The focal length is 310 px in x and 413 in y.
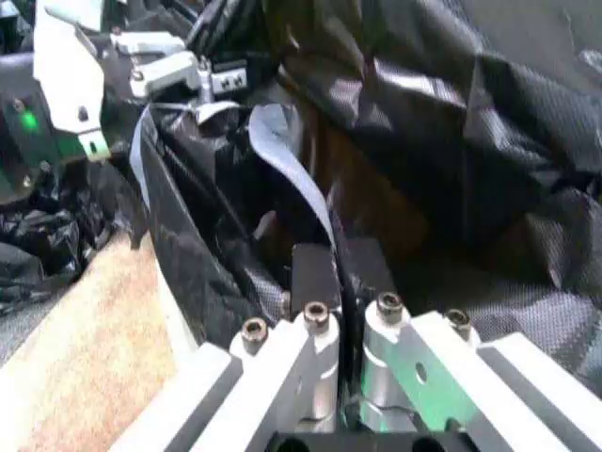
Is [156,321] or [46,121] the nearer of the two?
[46,121]

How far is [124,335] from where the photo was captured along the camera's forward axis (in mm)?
561

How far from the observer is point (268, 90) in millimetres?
240

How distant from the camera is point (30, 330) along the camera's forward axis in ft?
2.00

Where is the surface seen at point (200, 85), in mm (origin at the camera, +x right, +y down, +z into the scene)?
(-64, -72, 208)

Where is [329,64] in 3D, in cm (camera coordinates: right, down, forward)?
(2.4, -8.3, 21.0)

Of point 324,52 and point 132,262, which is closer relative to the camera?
point 324,52

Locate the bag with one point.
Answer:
(451,114)

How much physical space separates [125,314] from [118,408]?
0.13 meters

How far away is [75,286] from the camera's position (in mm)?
638

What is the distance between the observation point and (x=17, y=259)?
0.59 metres

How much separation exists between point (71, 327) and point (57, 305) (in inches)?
2.50

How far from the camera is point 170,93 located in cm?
19.1

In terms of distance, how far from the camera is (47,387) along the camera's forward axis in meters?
0.55

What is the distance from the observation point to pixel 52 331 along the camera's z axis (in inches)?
23.55

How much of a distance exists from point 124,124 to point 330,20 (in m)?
0.14

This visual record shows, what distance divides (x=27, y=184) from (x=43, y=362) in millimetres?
543
